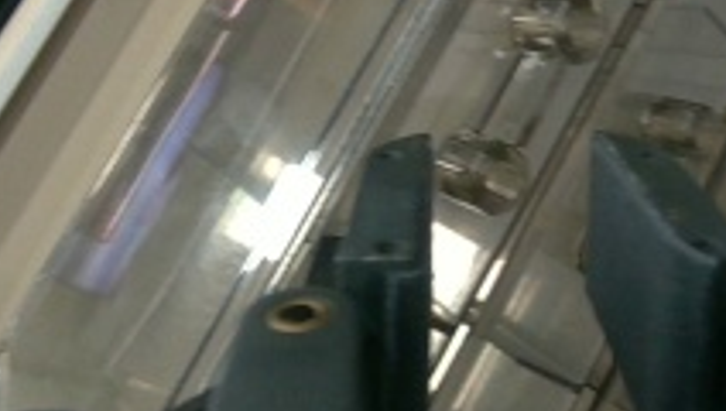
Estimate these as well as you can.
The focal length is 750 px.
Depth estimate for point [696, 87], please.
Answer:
12.9 centimeters.
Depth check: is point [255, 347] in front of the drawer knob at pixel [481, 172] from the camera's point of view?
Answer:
Yes.
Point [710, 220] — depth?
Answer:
7.5 centimeters.
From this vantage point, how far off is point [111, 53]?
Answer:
125.5 centimeters.
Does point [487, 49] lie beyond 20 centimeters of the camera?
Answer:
No.
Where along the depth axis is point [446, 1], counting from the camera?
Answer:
10.8 centimeters.
